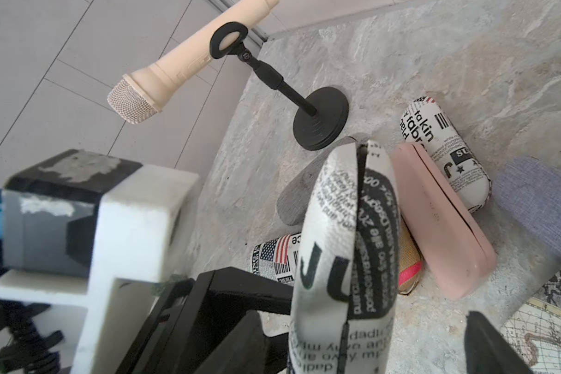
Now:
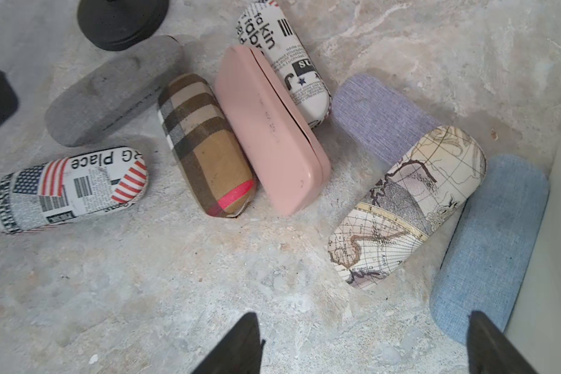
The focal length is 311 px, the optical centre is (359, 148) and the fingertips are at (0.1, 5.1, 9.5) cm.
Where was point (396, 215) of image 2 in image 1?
out of view
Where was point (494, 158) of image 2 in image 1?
out of view
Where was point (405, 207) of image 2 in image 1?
out of view
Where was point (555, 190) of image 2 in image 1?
out of view
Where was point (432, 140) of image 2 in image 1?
out of view
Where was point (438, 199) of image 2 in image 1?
out of view
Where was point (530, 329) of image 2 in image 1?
out of view
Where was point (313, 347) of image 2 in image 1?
out of view
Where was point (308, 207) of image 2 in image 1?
[475, 292]
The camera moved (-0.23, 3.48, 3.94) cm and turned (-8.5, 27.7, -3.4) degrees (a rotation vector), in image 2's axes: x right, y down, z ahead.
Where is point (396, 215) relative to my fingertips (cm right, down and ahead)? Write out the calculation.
Same point in image 1: out of view, so can't triangulate
Estimated depth ≈ 26.7 cm
Right of the camera ≈ 3.2 cm
Down from the camera ≈ 5.4 cm
From the fingertips = (right, down, depth) - fingertips = (3.2, 5.4, 26.7) - (0.1, 5.1, 9.5) = (3.1, 0.3, 17.2) cm
Is that point where the fingertips would close? no
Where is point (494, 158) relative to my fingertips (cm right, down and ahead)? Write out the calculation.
Same point in image 1: out of view, so can't triangulate
Estimated depth ≈ 29.5 cm
Right of the camera = (x - centre x) × depth / focal length = (494 - 359) × 29.5 / 311 = 12.8 cm
Down from the camera = (y - centre y) × depth / focal length = (158 - 148) × 29.5 / 311 = 0.9 cm
From the fingertips = (right, down, depth) - fingertips = (12.8, 0.9, 29.5) - (0.1, 5.1, 9.5) = (12.7, -4.2, 20.0) cm
Is that point where the fingertips would close? no
